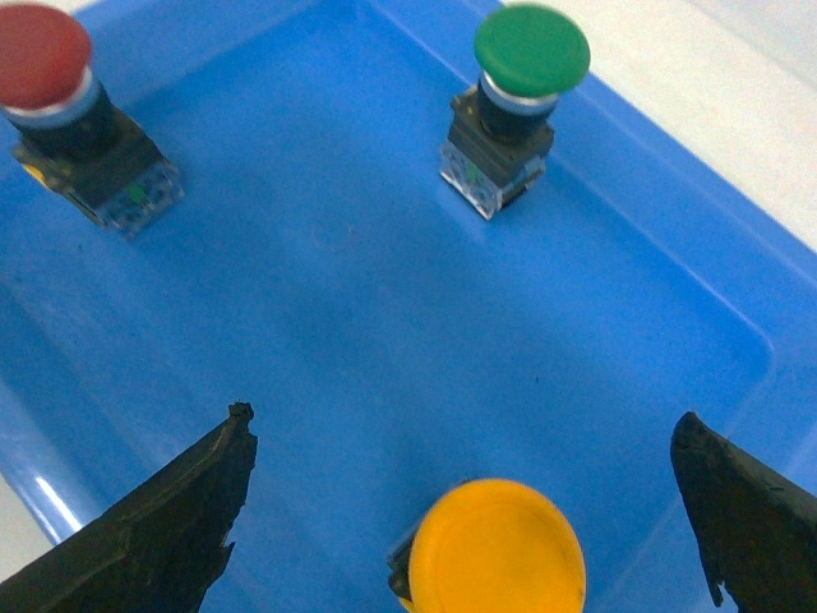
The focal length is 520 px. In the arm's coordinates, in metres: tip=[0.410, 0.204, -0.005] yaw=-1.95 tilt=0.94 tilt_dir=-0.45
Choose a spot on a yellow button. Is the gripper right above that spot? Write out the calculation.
Yellow button: at (494, 549)
Spot straight below the gripper: (418, 482)
Offset right in the picture ≈ 0.010 m
Offset up in the picture ≈ -0.021 m
Picture right, in the arm's axes = (cos(yaw), sin(yaw)) = (cos(-1.95), sin(-1.95)) = (-0.370, -0.929)
Picture up, in the arm's axes = (-sin(yaw), cos(yaw)) = (0.929, -0.370)
Move = offset right · picture right + offset up · picture up = 0.010 · (-0.370, -0.929) + (-0.021) · (0.929, -0.370) = (-0.023, -0.002) m
Target = tip + move = (0.410, 0.204) + (-0.023, -0.002) = (0.387, 0.202) m
Distance to move = √((-0.023)² + (-0.002)²) = 0.023 m
Lined up (within 0.02 m)? 0.023 ≥ 0.02, so no
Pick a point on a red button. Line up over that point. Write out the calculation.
Red button: at (44, 44)
Spot straight below the gripper: (418, 482)
Offset right in the picture ≈ -0.117 m
Offset up in the picture ≈ 0.110 m
Picture right, in the arm's axes = (cos(yaw), sin(yaw)) = (cos(-1.95), sin(-1.95)) = (-0.370, -0.929)
Picture up, in the arm's axes = (-sin(yaw), cos(yaw)) = (0.929, -0.370)
Move = offset right · picture right + offset up · picture up = -0.117 · (-0.370, -0.929) + 0.110 · (0.929, -0.370) = (0.145, 0.068) m
Target = tip + move = (0.410, 0.204) + (0.145, 0.068) = (0.555, 0.272) m
Distance to move = √(0.145² + 0.068²) = 0.160 m
Lined up to begin with (within 0.02 m)? 0.160 ≥ 0.02, so no
